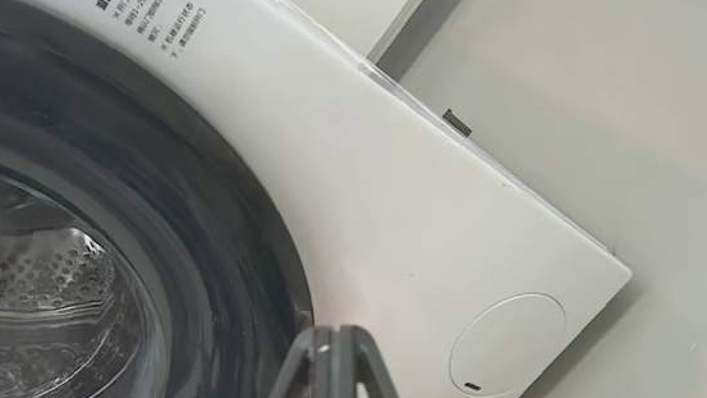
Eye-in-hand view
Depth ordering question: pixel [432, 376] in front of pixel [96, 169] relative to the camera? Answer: no
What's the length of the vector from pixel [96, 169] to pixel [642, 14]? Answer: 621 mm
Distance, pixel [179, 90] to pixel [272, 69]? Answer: 54 mm
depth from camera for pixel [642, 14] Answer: 741 mm
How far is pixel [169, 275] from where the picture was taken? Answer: 414 mm
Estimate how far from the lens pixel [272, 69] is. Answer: 387 mm
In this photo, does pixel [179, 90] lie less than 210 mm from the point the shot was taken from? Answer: no
